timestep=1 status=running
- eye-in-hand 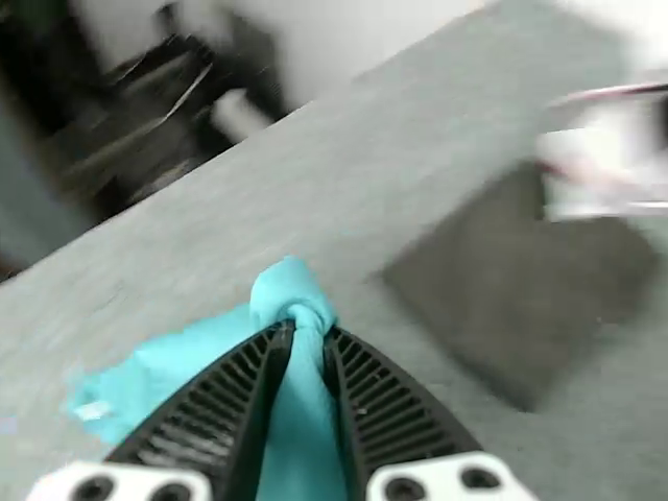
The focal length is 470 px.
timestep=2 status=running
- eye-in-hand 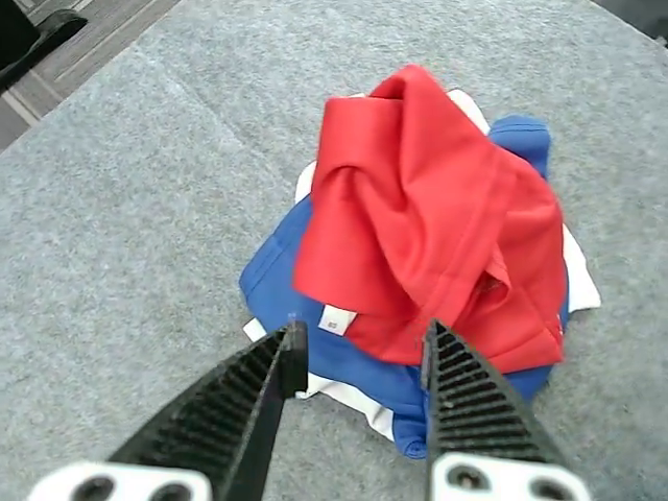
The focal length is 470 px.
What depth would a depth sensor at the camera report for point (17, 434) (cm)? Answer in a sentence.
It's 32.0 cm away.

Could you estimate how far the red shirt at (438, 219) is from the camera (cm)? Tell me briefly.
Estimated at 22.8 cm.

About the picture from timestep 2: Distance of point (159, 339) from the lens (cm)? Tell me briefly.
Around 33.3 cm.

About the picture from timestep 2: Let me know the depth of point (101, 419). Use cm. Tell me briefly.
Depth: 32.1 cm.

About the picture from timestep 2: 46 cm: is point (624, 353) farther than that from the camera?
no

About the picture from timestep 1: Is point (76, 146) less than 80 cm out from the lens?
no

